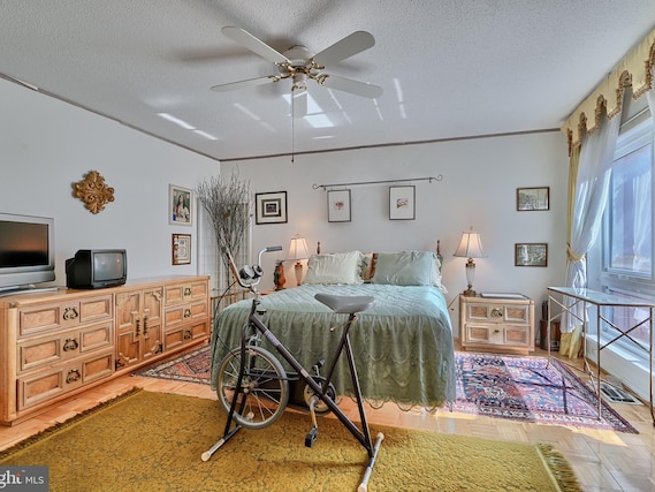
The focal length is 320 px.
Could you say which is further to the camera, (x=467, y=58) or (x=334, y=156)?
(x=334, y=156)

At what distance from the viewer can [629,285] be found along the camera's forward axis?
271cm

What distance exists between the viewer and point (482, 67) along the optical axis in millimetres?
2391

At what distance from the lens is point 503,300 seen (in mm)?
3443

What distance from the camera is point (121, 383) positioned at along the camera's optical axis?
288 centimetres

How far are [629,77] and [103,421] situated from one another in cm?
435

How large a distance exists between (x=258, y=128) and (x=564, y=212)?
3.71 metres

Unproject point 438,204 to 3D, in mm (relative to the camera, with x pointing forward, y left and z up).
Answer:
(4120, -1436, 538)

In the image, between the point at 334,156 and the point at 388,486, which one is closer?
the point at 388,486

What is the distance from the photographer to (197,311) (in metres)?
3.83

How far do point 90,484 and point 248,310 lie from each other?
3.91 ft

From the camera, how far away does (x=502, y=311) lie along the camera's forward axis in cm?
342

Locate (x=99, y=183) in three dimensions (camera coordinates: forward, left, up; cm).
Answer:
(331, 229, 63)

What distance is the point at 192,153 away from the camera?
4.65 meters

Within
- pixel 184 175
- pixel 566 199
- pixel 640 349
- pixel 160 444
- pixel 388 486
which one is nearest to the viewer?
pixel 388 486

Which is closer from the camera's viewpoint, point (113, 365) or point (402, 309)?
point (402, 309)

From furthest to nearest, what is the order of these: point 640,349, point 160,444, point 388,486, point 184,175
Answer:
point 184,175 → point 640,349 → point 160,444 → point 388,486

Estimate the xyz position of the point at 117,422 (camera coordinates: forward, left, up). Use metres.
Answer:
(2.20, 1.40, -1.18)

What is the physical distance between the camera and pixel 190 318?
373 centimetres

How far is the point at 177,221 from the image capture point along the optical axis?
4.36 m

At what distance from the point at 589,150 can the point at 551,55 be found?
4.21ft

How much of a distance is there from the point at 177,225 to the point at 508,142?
436 cm

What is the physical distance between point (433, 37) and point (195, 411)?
3029 millimetres
